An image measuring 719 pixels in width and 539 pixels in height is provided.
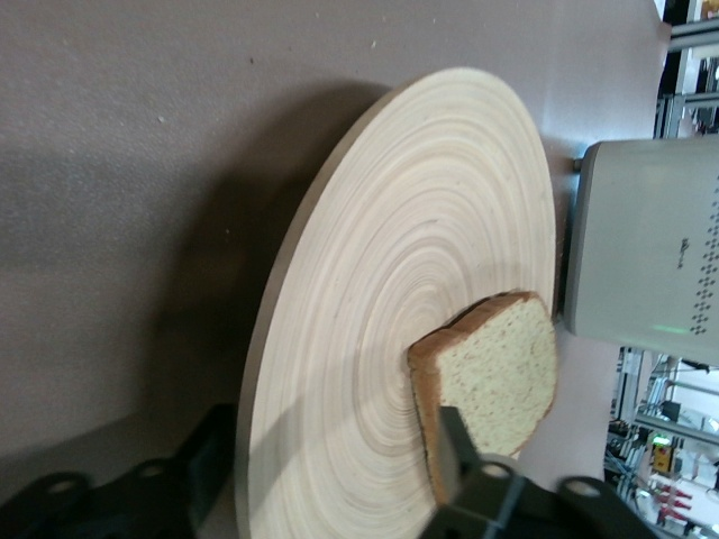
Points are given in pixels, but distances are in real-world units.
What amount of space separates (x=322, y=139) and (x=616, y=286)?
1.479 ft

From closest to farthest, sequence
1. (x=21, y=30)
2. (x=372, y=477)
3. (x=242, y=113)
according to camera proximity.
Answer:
(x=21, y=30) → (x=242, y=113) → (x=372, y=477)

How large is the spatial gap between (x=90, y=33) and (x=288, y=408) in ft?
0.418

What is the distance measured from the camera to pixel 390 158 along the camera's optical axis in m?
0.179

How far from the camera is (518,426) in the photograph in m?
0.319

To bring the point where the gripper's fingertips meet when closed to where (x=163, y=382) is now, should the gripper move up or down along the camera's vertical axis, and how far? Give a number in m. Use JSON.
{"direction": "up", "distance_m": 0.025}

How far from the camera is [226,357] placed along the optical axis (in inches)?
6.56

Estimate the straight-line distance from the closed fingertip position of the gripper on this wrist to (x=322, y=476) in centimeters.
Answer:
3.2

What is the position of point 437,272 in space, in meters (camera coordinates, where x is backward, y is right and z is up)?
(-0.248, 0.042, 0.001)

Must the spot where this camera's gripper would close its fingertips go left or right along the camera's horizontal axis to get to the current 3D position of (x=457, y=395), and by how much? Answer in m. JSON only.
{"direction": "right", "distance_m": 0.065}

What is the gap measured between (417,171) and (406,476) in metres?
0.173

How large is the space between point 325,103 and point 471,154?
0.091 metres

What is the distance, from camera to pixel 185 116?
141 mm

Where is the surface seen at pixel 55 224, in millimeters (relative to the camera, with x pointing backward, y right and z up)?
(-117, -83, 14)

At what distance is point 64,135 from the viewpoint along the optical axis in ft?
0.381

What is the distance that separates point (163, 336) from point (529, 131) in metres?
0.247

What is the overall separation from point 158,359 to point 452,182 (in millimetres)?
167

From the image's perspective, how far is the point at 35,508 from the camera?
0.096 meters

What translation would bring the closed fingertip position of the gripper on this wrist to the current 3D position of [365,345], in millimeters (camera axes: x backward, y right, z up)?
(-40, 12, 29)

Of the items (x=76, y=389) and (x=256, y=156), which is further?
(x=256, y=156)

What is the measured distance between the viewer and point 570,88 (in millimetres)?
466

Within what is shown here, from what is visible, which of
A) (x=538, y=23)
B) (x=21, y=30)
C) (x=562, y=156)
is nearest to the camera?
(x=21, y=30)

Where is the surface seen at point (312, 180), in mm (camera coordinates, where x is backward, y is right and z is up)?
(-190, -22, 41)

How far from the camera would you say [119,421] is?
0.138 metres

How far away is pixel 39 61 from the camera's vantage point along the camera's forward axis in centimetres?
11.0

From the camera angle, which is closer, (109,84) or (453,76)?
(109,84)

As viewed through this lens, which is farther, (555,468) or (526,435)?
(555,468)
